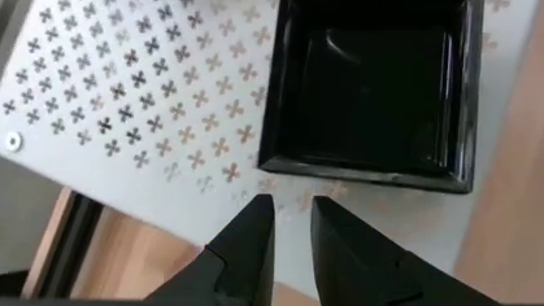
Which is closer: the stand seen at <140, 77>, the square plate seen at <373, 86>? The square plate
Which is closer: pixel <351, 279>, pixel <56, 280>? Pixel <351, 279>
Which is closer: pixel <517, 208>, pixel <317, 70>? Pixel <317, 70>
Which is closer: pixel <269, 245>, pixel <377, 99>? Pixel <269, 245>
